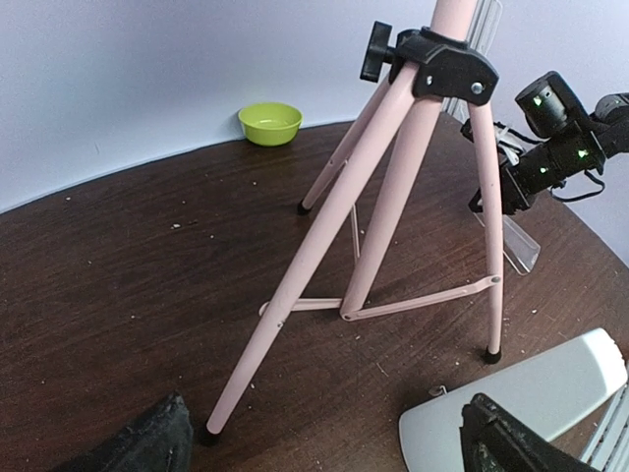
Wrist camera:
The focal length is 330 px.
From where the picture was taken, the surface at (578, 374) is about 0.131m away.
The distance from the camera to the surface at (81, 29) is 0.314m.
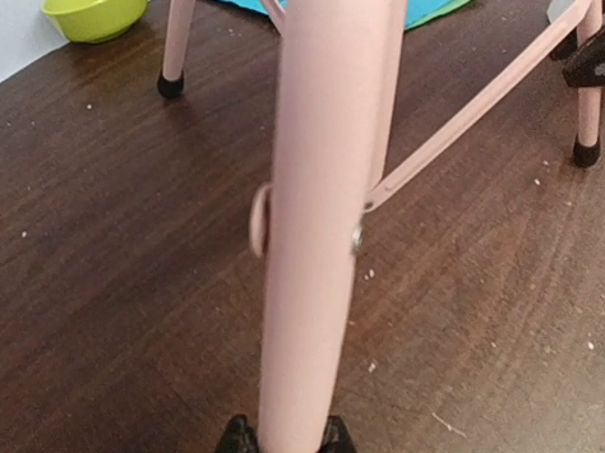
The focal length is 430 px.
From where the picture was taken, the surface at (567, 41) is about 0.170m away.
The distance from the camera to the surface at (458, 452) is 0.161m.
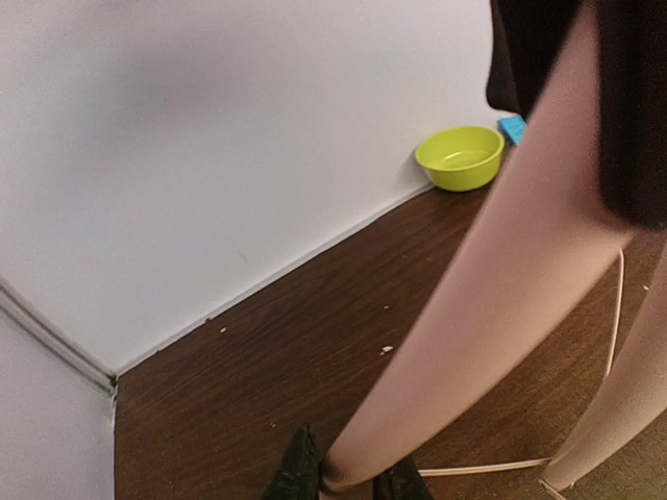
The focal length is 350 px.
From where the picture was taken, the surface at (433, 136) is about 0.445m away.
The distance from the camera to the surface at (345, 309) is 0.363m.
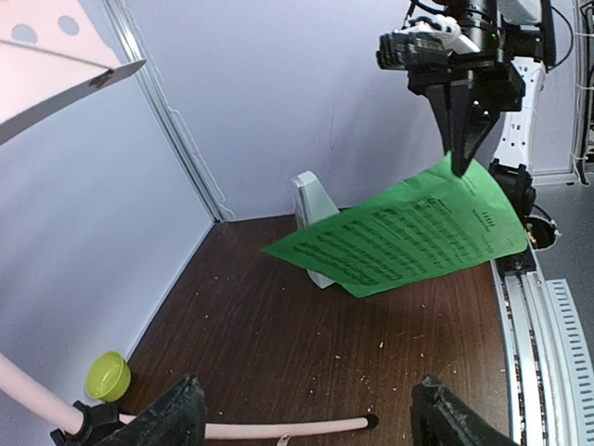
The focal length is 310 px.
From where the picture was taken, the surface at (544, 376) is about 0.300m away.
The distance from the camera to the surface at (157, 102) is 0.732m.
